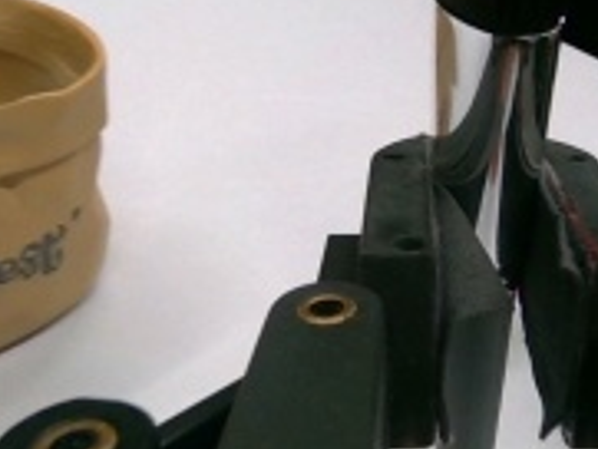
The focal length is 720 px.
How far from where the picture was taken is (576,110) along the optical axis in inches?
16.34

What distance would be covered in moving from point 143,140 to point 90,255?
101mm

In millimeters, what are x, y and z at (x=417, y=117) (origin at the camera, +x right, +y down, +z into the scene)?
(63, -56, 370)

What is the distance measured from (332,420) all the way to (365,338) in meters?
0.011

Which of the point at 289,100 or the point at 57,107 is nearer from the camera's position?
the point at 57,107

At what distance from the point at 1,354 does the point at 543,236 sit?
0.168 m

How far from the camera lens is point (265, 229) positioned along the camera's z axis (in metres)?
0.274

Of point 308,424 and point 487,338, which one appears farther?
point 487,338

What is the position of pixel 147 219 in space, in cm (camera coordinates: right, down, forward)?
(-5.3, -0.2, 26.7)

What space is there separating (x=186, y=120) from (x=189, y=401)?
0.154 meters

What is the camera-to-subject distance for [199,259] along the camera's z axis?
25.6cm

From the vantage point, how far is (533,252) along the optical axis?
9.3 centimetres

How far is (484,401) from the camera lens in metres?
0.087

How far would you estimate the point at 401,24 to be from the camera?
0.474 meters

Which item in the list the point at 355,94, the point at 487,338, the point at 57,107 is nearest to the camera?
the point at 487,338

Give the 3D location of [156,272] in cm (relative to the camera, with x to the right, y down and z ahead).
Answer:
(-4.5, 1.5, 24.7)

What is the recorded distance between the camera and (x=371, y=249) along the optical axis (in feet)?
0.257

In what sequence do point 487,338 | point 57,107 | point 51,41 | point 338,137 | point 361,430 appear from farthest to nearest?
1. point 338,137
2. point 51,41
3. point 57,107
4. point 487,338
5. point 361,430

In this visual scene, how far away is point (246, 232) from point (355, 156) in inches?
3.13

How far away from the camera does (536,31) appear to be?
78 millimetres

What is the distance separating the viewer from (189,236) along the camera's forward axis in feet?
0.868

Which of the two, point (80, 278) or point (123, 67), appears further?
point (123, 67)

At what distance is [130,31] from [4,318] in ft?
0.744
